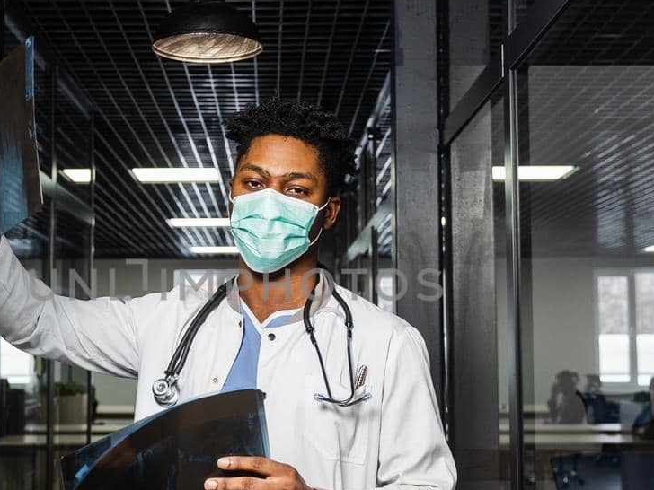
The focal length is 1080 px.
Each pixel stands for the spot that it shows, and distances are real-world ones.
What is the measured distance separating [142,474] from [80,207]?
392 centimetres

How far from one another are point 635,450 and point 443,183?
5.53 ft

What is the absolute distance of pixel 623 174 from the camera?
1.83 meters

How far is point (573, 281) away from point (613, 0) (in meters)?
0.54

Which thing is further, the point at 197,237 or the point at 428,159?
the point at 197,237

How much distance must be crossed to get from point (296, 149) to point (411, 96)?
158 centimetres

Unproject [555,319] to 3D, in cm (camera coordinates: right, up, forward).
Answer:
(45, -15, 219)

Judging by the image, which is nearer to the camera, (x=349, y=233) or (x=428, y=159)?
(x=428, y=159)

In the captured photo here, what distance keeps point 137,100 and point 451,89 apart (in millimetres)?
3288

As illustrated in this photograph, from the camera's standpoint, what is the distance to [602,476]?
206cm

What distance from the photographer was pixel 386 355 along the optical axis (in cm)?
178

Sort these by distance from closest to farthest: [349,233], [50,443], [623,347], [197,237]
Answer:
[623,347] < [50,443] < [349,233] < [197,237]

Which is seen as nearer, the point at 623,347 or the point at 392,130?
the point at 623,347

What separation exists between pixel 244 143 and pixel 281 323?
0.35 m

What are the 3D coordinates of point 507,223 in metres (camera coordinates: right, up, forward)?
(0.41, 0.05, 2.51)

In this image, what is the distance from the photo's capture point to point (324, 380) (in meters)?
1.74

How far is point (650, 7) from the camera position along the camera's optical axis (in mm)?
1606

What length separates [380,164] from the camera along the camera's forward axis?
476cm

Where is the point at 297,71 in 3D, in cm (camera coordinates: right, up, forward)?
(-16, 91, 567)

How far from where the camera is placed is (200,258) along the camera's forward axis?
50.8ft

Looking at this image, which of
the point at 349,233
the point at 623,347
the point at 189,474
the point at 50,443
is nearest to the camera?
the point at 189,474

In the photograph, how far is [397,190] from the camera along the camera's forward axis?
11.2 feet

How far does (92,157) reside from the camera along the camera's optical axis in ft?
19.8
